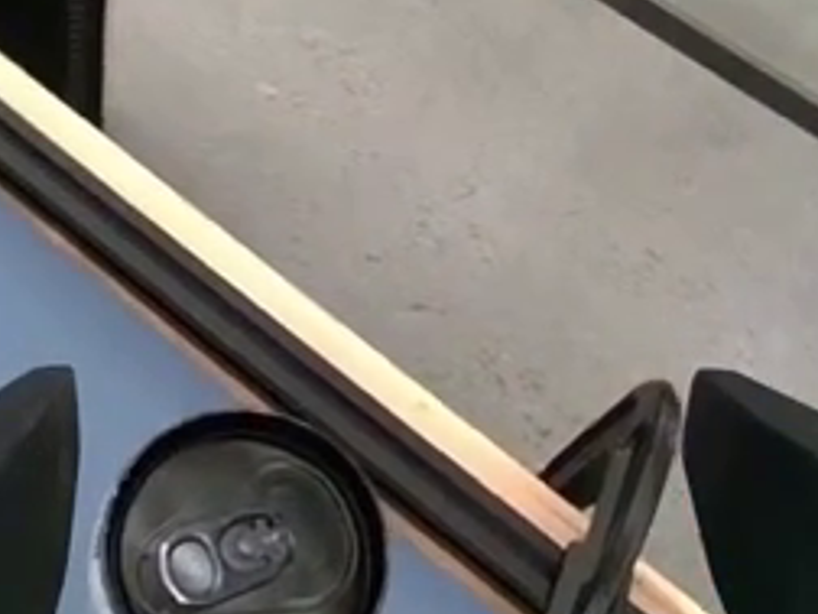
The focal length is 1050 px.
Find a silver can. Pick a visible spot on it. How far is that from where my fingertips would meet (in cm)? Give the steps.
Where the fingertips would meet: at (403, 413), depth ≈ 10.9 cm
Silver can: at (238, 553), depth ≈ 19.4 cm
Forward = object depth - fingertip depth = 19.4 - 10.9 = 8.5 cm
Right of the fingertips ≈ -2.2 cm
Down from the fingertips ≈ 4.1 cm
Distance = sqrt(forward^2 + right^2 + down^2) = sqrt(8.5^2 + (-2.2)^2 + 4.1^2) = 9.7 cm
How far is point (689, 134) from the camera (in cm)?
164.9
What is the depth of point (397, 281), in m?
1.417
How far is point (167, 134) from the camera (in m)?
1.483
